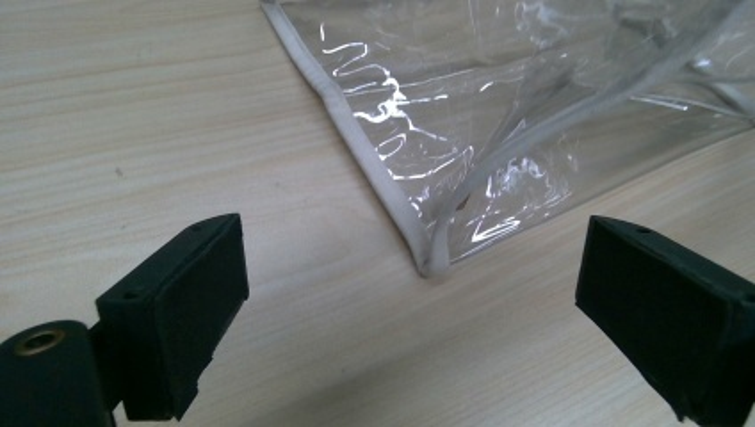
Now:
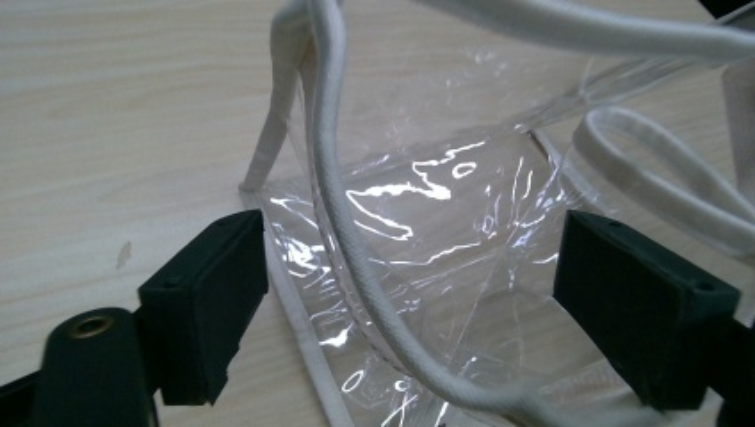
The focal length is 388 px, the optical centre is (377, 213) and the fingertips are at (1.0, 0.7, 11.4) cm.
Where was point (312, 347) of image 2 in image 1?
[344, 112]
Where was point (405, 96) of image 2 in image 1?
out of view
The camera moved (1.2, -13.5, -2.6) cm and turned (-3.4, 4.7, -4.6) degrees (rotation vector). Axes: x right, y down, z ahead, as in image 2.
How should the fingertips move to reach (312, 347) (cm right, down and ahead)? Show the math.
In image 1: (344, 112)
Lens distortion: small
Corrected for the turn = (344, 112) rotated by (3.4, -4.7, 4.6) degrees = (320, 82)
Disparity in y = 82 - 347 = -265 px
Pixels from centre = 82 - 213 = -131 px
Depth = (focal length × move down - pixels from centre × move ahead) / disparity = (388 × (-13.5) - (-131) × (-2.6)) / (-265) = (-5238 - 340.6) / (-265) = -5578.6 / (-265) = 21.1 cm
Right of the camera = (x - centre x) × depth / focal length = (312 - 377) × 21.1 / 388 = -3.5 cm
Down from the camera = (y - centre y) × depth / focal length = (347 - 213) × 21.1 / 388 = 7.3 cm
From the fingertips = (right, down, depth) - fingertips = (-3.5, 7.3, 21.1) - (1.0, 0.7, 11.4) = (-4.5, 6.6, 9.7) cm
Is that point where the fingertips would close? no
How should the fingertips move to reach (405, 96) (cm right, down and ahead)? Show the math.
In image 1: out of view, so can't triangulate
Depth by eye ≈ 31.7 cm
Right of the camera = (x - centre x) × depth / focal length = (405 - 377) × 31.7 / 388 = 2.3 cm
Down from the camera = (y - centre y) × depth / focal length = (96 - 213) × 31.7 / 388 = -9.6 cm
From the fingertips = (right, down, depth) - fingertips = (2.3, -9.6, 31.7) - (1.0, 0.7, 11.4) = (1.3, -10.3, 20.3) cm
Is that point where the fingertips would close? no
